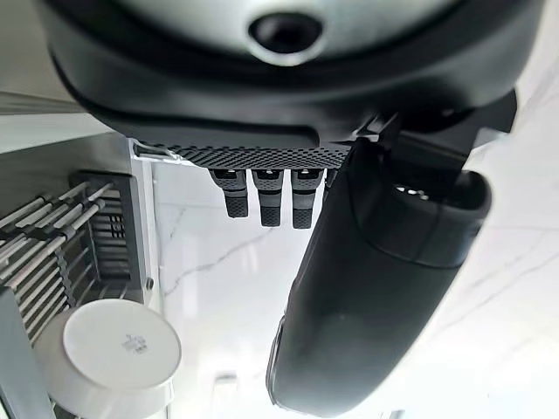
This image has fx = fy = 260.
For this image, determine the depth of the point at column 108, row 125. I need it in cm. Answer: 6.5 centimetres
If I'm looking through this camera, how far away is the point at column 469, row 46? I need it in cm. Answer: 4.7 centimetres
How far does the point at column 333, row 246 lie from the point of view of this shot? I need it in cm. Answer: 6.9 centimetres
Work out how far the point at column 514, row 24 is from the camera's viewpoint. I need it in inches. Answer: 1.8 inches
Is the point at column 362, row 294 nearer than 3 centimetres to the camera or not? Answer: no
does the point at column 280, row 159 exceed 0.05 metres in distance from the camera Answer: yes
